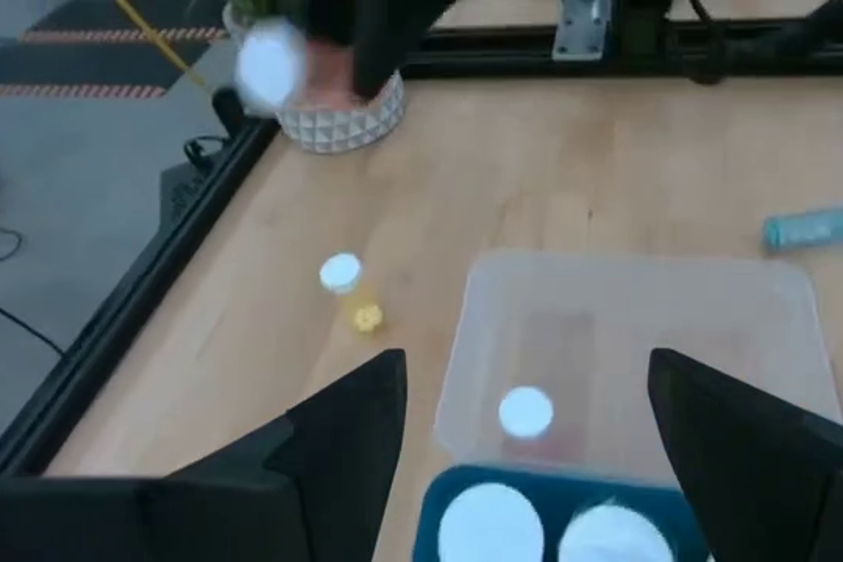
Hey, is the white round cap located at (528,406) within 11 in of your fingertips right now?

yes

